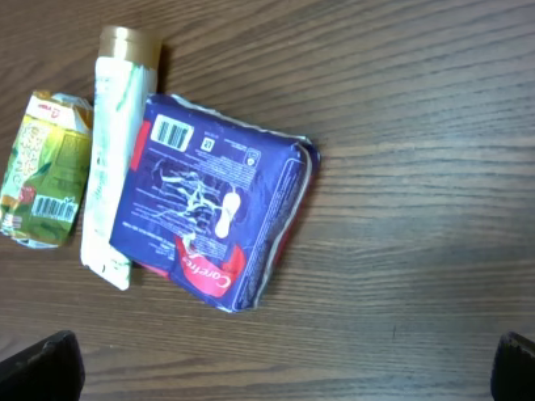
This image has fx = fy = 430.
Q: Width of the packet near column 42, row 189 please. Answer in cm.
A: 6.6 cm
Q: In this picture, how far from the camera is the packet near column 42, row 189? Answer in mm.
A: 366 mm
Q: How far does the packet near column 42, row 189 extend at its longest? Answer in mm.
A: 138 mm
